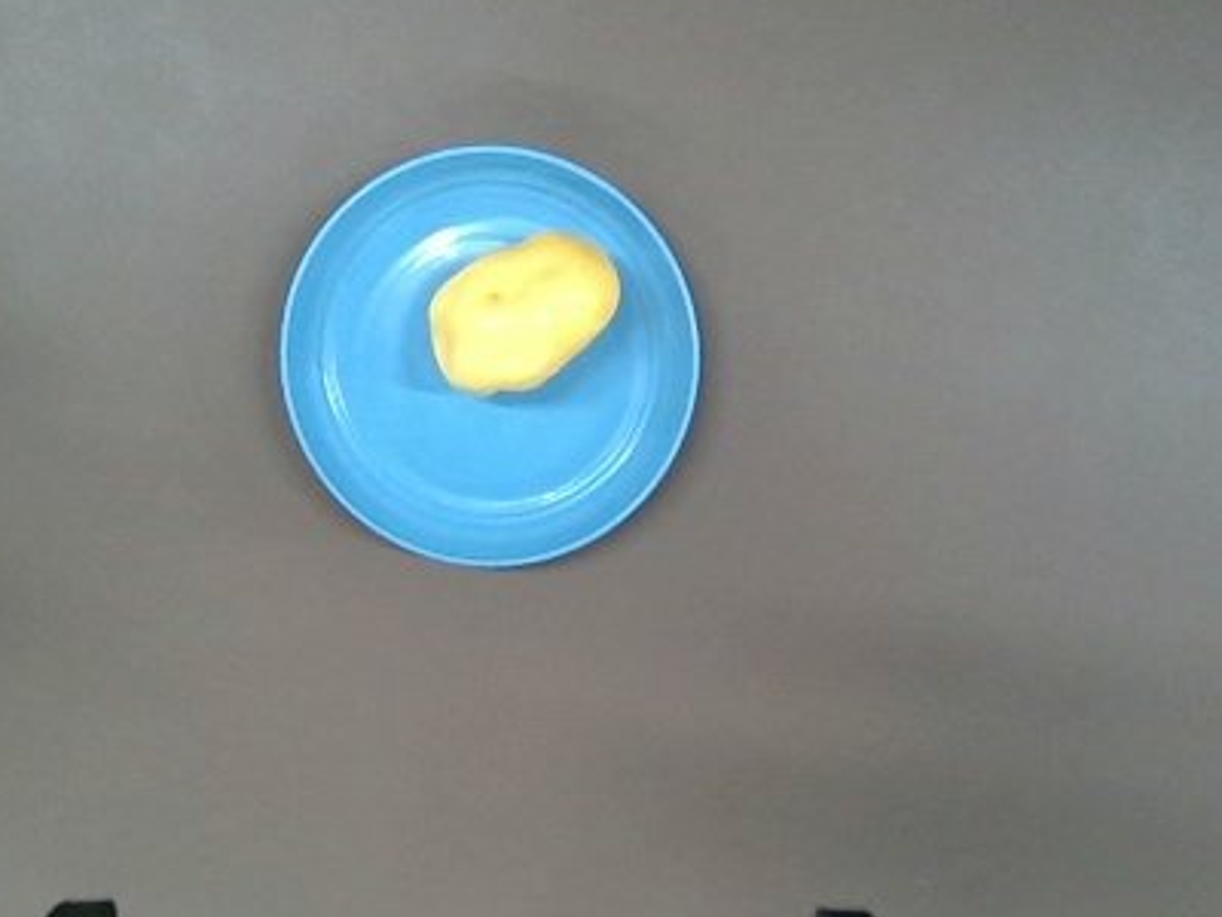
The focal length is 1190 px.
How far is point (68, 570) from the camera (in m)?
0.600
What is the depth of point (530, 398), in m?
0.579
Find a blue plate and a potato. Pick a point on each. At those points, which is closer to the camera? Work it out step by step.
Blue plate: at (368, 466), depth: about 58.1 cm
Potato: at (523, 316), depth: about 52.3 cm
Depths: 52.3 < 58.1
Answer: potato
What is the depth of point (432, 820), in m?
0.624
